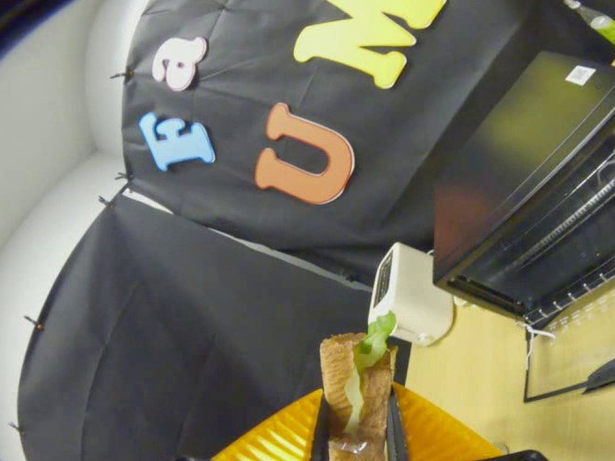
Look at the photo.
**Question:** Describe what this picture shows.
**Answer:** A tilted view from a gripper with orange fingers holding a brown bread-like item with a green leafy piece, above a pale wooden surface with a white appliance and a black oven-like box, in front of black sheeting with colourful letters on it.

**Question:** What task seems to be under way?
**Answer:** The gripper seems to be picking up or moving a sandwich-like item.

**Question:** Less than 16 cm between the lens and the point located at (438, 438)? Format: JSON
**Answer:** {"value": true}

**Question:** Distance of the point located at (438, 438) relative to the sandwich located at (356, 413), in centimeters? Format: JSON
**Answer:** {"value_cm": 4.3}

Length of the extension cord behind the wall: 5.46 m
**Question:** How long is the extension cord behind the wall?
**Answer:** 5.46 m

